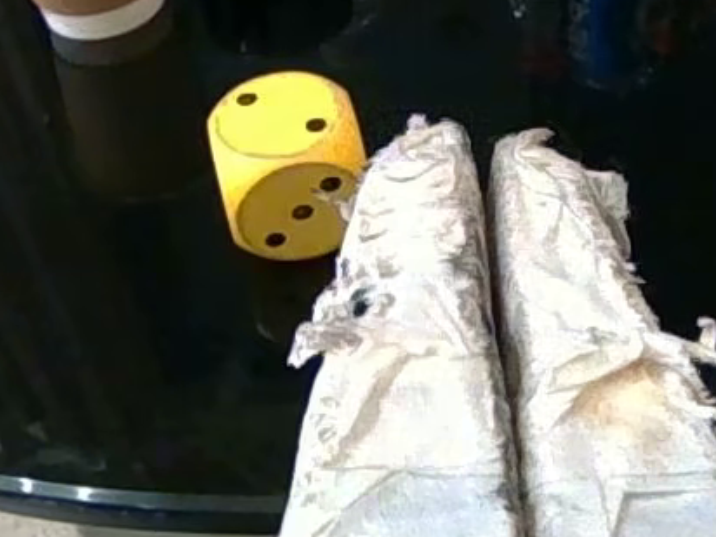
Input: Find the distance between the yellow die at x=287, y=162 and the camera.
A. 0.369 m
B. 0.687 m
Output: A
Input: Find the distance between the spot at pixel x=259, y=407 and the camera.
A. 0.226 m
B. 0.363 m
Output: B
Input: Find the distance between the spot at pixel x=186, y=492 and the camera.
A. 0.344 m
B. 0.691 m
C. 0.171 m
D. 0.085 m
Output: A
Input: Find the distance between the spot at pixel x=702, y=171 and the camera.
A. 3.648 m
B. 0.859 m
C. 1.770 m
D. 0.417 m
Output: D
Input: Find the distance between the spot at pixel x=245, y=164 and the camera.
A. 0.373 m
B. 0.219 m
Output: A
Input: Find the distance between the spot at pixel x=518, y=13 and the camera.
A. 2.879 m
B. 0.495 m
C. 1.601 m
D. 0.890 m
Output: B
